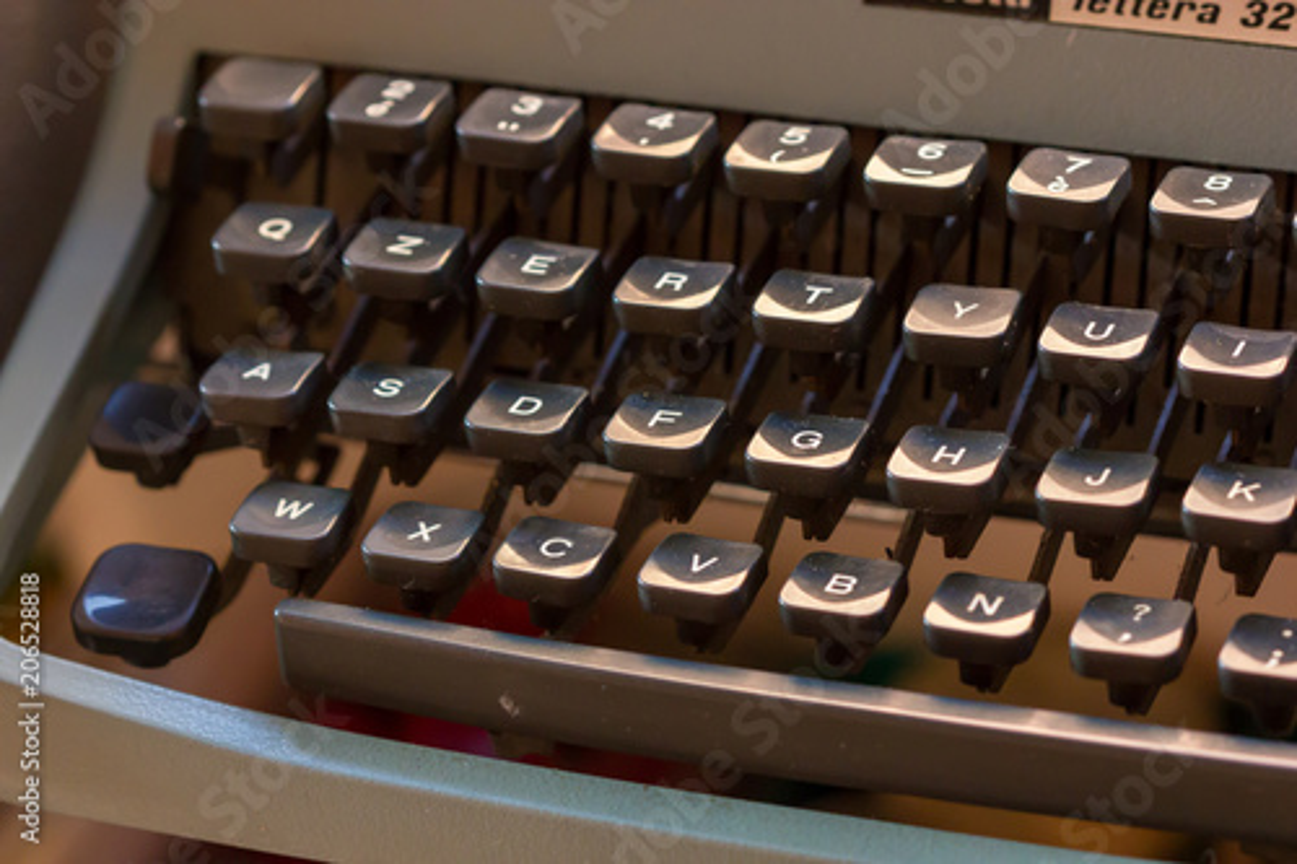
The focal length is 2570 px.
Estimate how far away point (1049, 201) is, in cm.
26.8
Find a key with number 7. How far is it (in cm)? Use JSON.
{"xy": [1067, 190], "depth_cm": 26.9}
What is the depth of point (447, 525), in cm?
26.6
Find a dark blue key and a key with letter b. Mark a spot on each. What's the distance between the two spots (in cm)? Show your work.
Dark blue key: at (146, 603), depth ~ 27.7 cm
Key with letter b: at (844, 603), depth ~ 25.1 cm
Difference across the image ~ 7.3 cm
Depth difference = 27.7 - 25.1 = 2.6 cm
Distance = sqrt(difference across the image**2 + depth difference**2) = sqrt(7.3**2 + 2.6**2) = 7.7 cm
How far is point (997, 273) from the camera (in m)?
0.293
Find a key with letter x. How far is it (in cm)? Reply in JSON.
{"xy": [424, 551], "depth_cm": 26.2}
